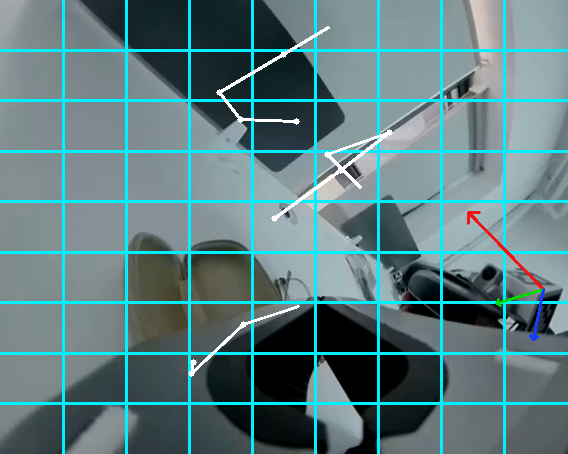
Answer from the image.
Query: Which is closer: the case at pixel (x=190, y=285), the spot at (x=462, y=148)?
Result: The case at pixel (x=190, y=285) is in front.
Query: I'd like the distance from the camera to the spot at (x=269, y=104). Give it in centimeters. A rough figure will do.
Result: The camera is 38 cm from the spot at (x=269, y=104).
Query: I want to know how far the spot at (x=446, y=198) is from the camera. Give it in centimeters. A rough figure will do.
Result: That's 112 cm.
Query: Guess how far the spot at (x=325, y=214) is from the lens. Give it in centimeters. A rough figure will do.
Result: That's 103 cm.
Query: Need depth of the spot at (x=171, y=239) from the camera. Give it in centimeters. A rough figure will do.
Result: Looks like 22 cm.
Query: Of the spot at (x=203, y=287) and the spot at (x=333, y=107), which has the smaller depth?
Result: The spot at (x=203, y=287) is nearer.
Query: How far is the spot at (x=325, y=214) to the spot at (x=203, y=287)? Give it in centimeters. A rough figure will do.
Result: 89 cm
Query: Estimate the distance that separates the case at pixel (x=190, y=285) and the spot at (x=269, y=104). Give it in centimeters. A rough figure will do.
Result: About 38 cm, straight-line.
